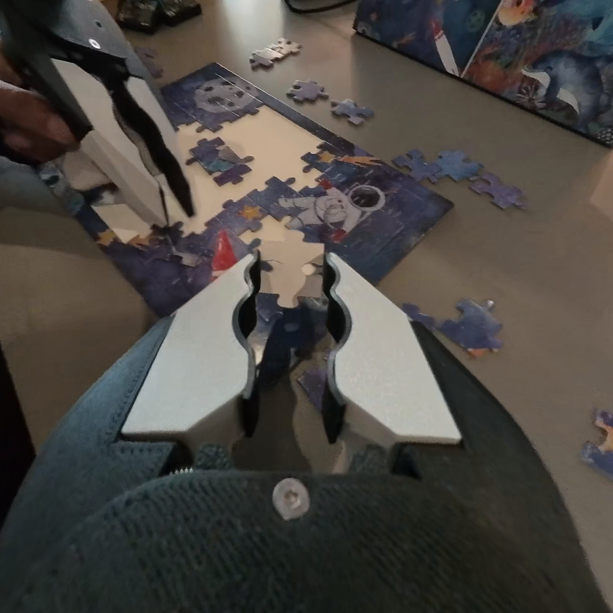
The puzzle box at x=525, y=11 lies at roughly 26 cm from the camera.
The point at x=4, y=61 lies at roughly 18 cm from the camera.
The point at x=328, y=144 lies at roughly 27 cm from the camera.
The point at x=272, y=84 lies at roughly 31 cm from the camera.
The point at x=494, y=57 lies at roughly 29 cm from the camera.
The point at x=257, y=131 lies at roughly 28 cm from the camera.
